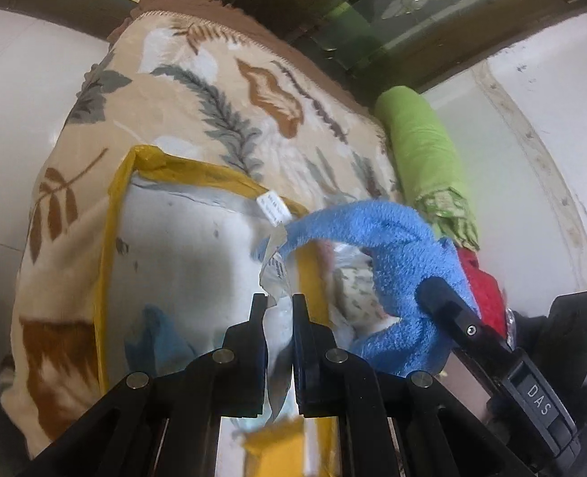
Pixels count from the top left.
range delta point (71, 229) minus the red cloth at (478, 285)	-16.7 inches.
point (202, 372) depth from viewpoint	2.7 inches.
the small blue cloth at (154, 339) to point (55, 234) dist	4.0 inches.
